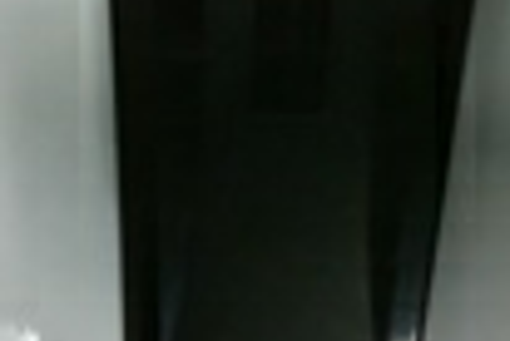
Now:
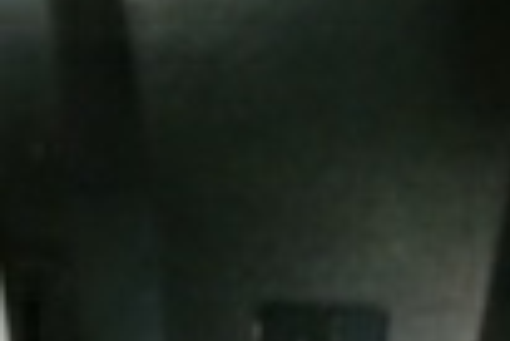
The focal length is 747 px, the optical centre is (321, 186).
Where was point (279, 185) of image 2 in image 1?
out of view
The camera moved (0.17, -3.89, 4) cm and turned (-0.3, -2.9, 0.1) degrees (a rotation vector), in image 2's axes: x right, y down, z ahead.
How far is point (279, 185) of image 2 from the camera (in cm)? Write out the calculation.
In image 1: out of view, so can't triangulate
Depth by eye: about 5.3 cm
